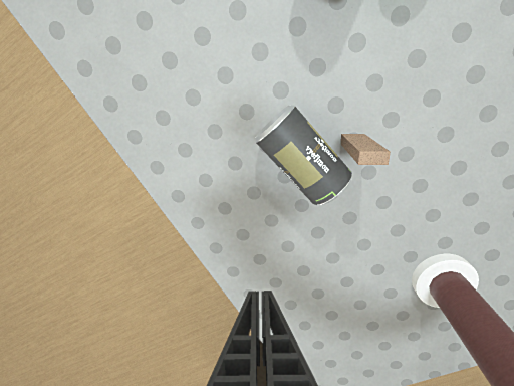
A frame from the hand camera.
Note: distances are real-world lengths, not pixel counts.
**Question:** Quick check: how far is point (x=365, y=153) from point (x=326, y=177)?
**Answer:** 6.3 centimetres

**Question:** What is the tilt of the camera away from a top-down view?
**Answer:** 22 deg

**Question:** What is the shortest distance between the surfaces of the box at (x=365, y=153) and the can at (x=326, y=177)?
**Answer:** 1.2 centimetres

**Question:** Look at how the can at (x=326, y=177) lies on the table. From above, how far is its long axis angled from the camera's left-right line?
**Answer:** 47 deg

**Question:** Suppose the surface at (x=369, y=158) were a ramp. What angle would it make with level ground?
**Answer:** 0 deg

